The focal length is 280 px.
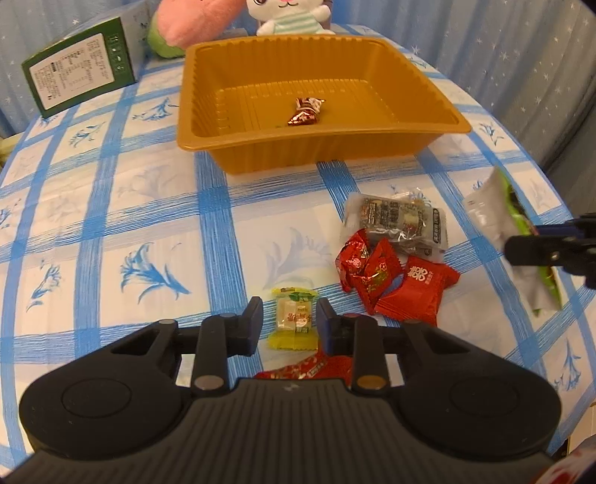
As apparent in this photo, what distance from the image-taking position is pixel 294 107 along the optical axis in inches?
12.11

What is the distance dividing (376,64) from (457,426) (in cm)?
41.3

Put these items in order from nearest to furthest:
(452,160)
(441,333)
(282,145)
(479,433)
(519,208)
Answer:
(479,433) < (441,333) < (519,208) < (282,145) < (452,160)

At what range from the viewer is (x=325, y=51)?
12.28 inches

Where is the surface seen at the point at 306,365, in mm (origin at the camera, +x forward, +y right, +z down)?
(143, 8, 72)

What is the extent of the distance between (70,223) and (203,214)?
14.8 cm

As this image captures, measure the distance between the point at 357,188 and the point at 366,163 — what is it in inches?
1.50

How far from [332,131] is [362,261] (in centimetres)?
9.7

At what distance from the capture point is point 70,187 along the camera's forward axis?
0.776 ft

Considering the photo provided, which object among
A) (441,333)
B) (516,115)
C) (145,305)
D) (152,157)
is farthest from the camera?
(516,115)

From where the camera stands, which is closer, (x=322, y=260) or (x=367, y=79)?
(x=322, y=260)

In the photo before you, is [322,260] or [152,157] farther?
[152,157]

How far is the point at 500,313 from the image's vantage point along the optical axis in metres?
0.186

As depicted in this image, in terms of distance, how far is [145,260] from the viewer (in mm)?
201

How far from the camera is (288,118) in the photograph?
0.295m

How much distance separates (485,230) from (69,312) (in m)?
0.326

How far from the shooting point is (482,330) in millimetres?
179

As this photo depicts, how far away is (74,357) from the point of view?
15.2 cm

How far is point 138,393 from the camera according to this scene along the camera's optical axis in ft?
0.166

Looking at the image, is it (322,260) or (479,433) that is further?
(322,260)

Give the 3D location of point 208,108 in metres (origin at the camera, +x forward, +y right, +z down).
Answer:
(0.261, -0.087, -0.134)

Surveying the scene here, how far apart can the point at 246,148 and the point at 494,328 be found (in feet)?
0.838

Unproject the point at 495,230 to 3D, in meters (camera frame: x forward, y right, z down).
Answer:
(0.150, 0.137, -0.004)
